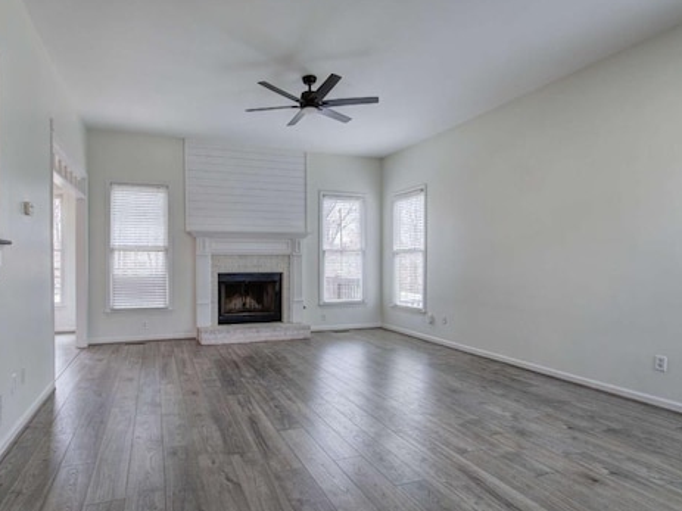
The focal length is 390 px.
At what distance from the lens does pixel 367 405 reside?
10.6ft

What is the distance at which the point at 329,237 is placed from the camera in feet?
22.1

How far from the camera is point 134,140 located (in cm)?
534

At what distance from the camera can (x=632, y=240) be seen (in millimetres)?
3752

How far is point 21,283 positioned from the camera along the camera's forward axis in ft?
8.11

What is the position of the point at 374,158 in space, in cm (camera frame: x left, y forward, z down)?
(-54, 707, -169)

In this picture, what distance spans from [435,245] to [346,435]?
3.76 meters

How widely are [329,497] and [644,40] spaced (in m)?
4.29

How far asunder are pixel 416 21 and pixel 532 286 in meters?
2.96

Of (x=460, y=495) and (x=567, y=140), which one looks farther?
(x=567, y=140)

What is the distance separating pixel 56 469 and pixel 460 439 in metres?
2.48

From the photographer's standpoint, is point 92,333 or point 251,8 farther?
point 92,333

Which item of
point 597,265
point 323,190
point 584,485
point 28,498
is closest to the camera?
point 28,498

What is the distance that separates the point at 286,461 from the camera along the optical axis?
7.41ft

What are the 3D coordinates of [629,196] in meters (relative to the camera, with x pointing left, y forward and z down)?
(-2.45, 3.78, -0.50)

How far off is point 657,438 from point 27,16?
5331 millimetres

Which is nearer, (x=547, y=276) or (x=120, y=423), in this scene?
(x=120, y=423)

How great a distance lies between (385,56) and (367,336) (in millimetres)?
3976

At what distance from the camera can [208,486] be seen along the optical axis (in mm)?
1949

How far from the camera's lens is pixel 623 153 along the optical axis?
151 inches

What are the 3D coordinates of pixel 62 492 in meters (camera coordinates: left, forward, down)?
(1.42, 1.79, 1.21)

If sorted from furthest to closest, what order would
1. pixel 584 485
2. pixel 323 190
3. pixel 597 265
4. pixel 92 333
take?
1. pixel 323 190
2. pixel 92 333
3. pixel 597 265
4. pixel 584 485

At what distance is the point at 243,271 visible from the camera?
603 cm
